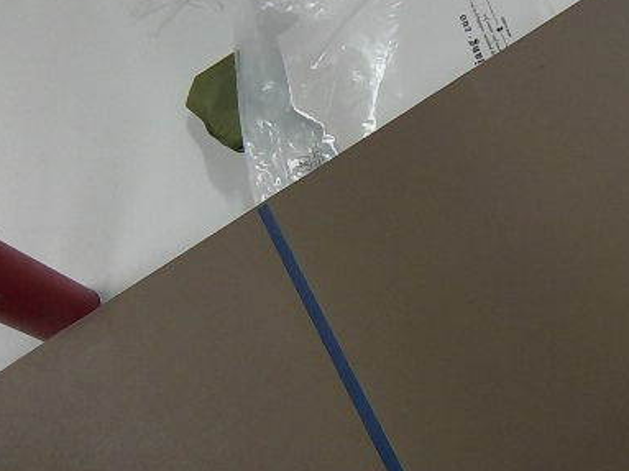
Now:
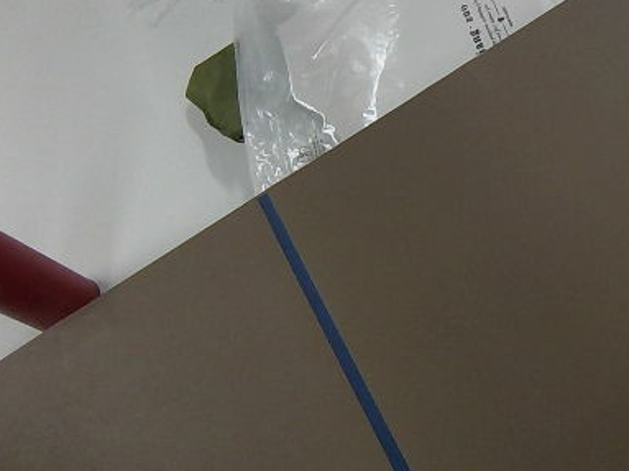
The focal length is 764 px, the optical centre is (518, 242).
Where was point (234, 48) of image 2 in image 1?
[234, 58]
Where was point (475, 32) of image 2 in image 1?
[474, 41]
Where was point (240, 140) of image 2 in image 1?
[240, 150]
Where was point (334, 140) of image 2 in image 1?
[333, 150]
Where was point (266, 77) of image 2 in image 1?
[266, 88]
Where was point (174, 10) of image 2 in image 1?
[175, 20]
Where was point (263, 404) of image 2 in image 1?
[262, 415]
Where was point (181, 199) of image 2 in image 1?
[181, 208]
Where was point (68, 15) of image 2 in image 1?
[69, 25]
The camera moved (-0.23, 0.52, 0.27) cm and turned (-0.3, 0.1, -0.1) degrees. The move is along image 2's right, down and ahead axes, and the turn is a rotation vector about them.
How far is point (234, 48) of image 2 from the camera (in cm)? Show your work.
Same point in image 1: (234, 58)
Lens distortion: small
Without the rotation = (234, 58) rotated by (0.3, -0.1, 0.1) degrees = (232, 53)
Shift in y = 53 - 48 = 5 px, too small to triangulate
Depth ≈ 81.3 cm
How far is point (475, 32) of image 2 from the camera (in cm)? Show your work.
Same point in image 1: (474, 41)
Lens distortion: small
Without the rotation = (474, 41) rotated by (0.3, -0.1, 0.1) degrees = (473, 37)
Shift in y = 37 - 32 = 5 px, too small to triangulate
Depth ≈ 81.3 cm
